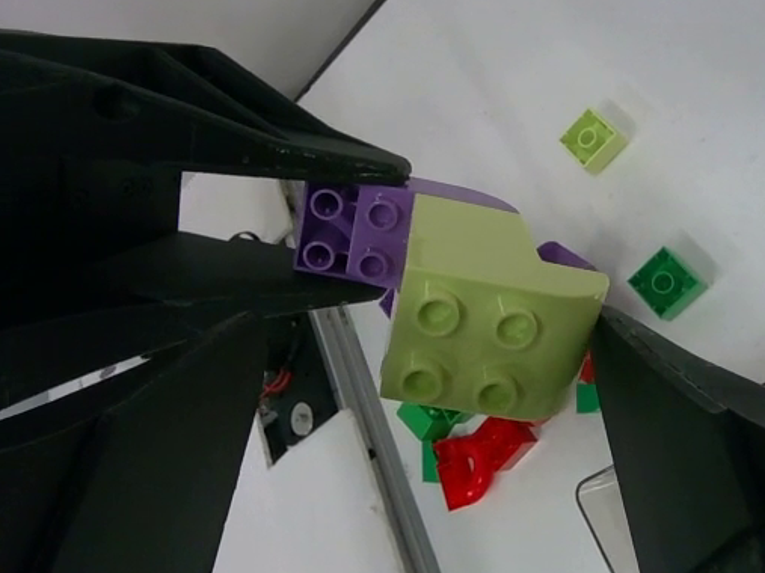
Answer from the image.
Question: Would the green brick at pixel 667,285 have a smaller row number than the lime-green studded brick at pixel 590,140 in an image array where row 0 is the top?
Answer: no

Question: Viewing this photo on a small screen that starts at the top and scrolls down, which of the lime-green studded brick at pixel 590,140 or the green brick at pixel 667,285 comes into view first?
Answer: the lime-green studded brick

Question: If someone looks at a mirrored copy of this photo, which side, left or right, should they search for the lime-green studded brick at pixel 590,140?
Answer: left

